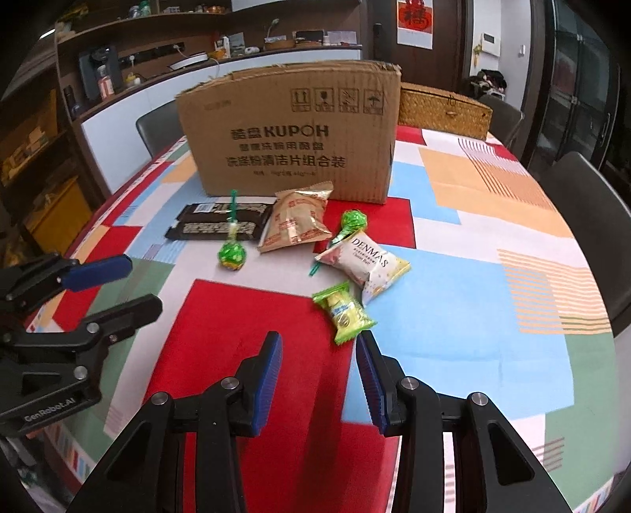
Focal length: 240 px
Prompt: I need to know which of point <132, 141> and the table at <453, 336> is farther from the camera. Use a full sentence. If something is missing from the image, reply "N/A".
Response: As for point <132, 141> and the table at <453, 336>, the farther away is point <132, 141>.

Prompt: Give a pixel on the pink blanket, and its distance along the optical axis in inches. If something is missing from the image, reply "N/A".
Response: N/A

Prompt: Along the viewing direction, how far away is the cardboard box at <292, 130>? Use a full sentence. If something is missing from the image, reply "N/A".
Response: Along the camera's viewing axis, the cardboard box at <292, 130> is 7.9 inches out.

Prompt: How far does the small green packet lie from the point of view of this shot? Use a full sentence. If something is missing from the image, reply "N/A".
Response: Measured from the camera, the small green packet is 6.5 inches away.

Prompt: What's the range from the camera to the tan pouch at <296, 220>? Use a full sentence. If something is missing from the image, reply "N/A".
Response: Judging by eye, the tan pouch at <296, 220> is 8.1 inches from the camera.

